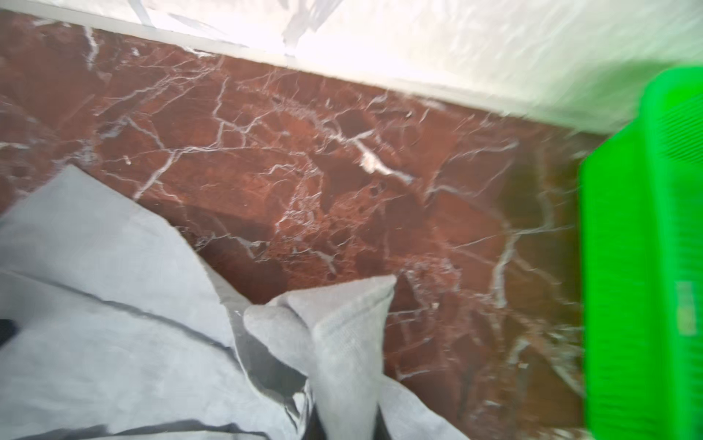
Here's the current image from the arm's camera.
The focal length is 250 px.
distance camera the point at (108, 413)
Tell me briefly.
It's roughly 22.3 cm from the lens.
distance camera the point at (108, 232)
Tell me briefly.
It's roughly 26.4 cm from the lens.
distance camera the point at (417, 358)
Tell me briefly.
It's roughly 25.0 cm from the lens.
